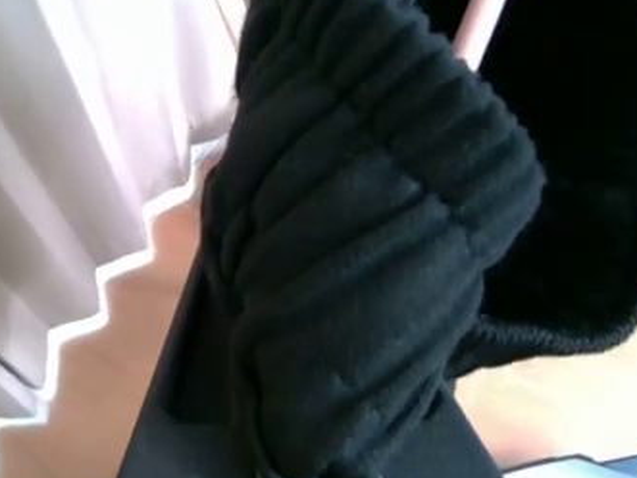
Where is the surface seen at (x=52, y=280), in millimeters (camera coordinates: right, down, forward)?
(-510, 79, 1148)

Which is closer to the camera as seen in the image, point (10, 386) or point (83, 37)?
point (83, 37)

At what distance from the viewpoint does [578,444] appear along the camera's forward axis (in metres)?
1.314

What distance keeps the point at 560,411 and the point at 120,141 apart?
103.6cm

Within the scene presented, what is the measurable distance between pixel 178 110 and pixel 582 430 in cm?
104.7

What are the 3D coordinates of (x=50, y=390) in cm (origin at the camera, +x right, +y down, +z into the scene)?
(-58.7, 33.3, 130.2)

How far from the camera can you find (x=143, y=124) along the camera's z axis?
1.196 m

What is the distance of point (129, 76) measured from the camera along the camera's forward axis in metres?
1.091

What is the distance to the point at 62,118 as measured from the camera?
0.983m

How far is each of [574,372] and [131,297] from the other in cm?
98.4

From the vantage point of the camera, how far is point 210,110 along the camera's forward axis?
1.391 meters

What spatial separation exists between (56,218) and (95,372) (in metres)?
0.421

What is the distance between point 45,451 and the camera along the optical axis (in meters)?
1.241

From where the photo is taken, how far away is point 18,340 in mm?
1141

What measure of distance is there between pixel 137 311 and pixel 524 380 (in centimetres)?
86.3

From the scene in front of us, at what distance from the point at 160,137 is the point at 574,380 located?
99.9 cm

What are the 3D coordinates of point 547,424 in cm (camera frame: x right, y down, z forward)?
(45.9, 37.9, 132.8)

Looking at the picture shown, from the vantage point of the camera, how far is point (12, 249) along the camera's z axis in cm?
101.6

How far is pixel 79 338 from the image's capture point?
1352mm
